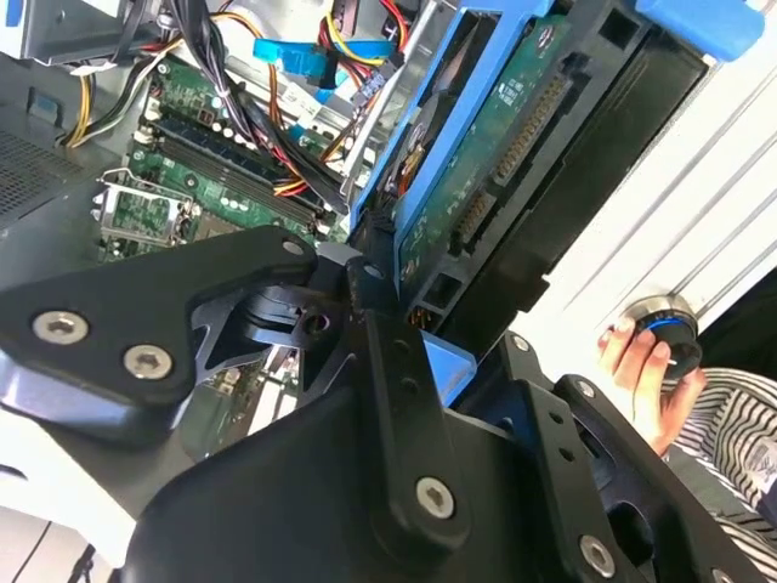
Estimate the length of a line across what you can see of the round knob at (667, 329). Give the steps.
Actual size ≈ 7.3 cm
Endpoints: (648, 298), (693, 369)
Size in the image = sqrt((693 - 648)^2 + (369 - 298)^2) = 84 px
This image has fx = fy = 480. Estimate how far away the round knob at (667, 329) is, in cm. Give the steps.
Distance from the camera = focal length * actual size / size in the image = 480 * 7.3 / 84 = 41.7 cm
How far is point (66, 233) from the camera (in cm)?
35.3
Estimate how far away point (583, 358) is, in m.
0.49
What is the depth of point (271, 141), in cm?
31.5
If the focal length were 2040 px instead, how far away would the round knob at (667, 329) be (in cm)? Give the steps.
Distance from the camera = focal length * actual size / size in the image = 2040 * 7.3 / 84 = 177.3 cm
